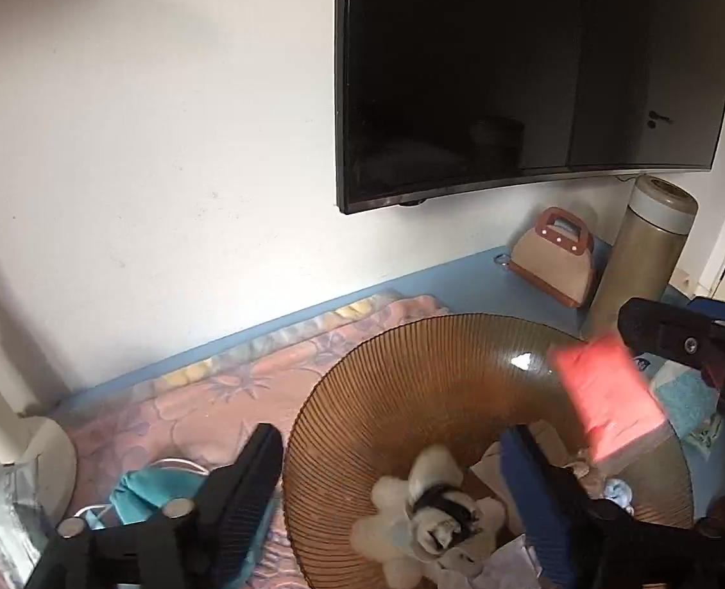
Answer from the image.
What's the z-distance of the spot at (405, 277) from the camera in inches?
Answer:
Approximately 19.2 inches.
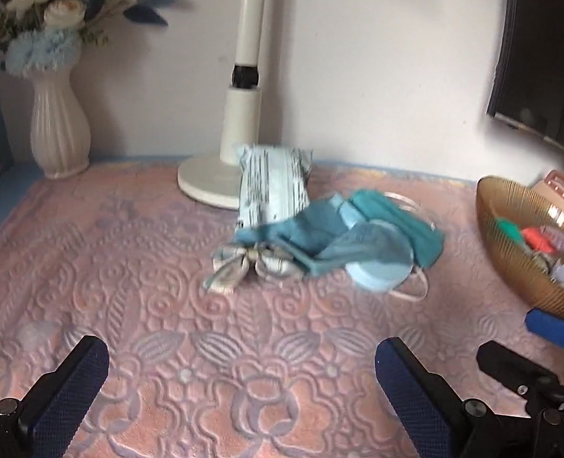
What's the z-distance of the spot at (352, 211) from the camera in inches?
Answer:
Approximately 13.1 inches.
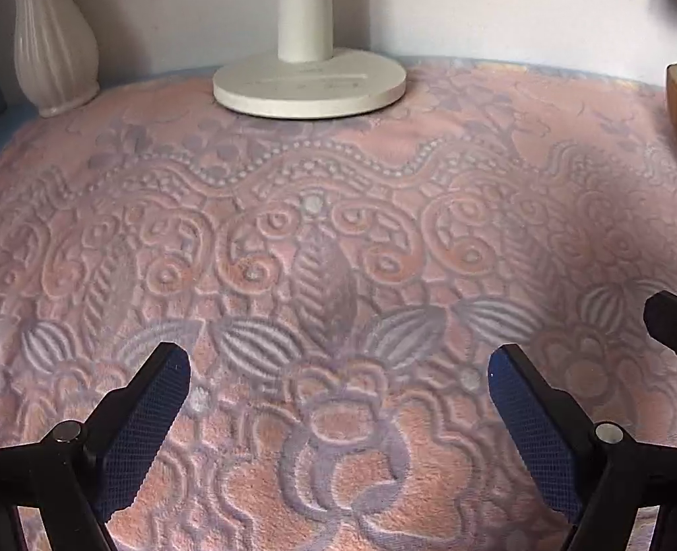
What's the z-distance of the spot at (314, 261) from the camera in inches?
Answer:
Approximately 7.1 inches.
